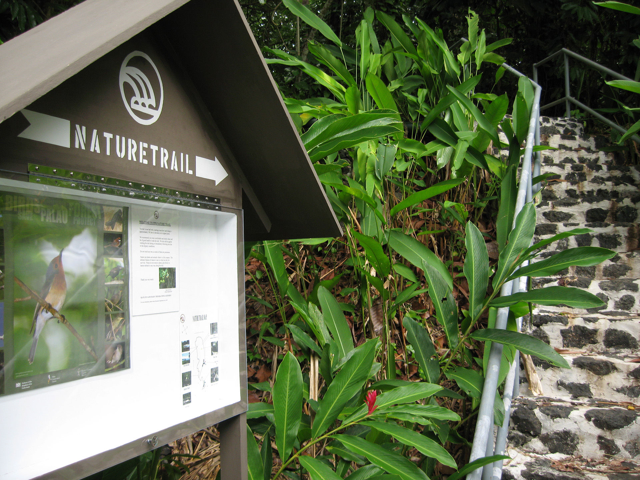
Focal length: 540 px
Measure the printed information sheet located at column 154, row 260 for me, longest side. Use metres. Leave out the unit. 0.29
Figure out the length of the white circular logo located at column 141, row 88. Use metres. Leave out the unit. 0.20
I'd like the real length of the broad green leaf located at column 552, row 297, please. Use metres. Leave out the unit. 0.43
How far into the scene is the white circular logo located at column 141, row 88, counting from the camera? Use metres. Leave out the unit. 1.44
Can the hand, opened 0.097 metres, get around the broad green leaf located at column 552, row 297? Yes.
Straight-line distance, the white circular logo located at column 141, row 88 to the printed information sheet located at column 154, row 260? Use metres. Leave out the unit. 0.46
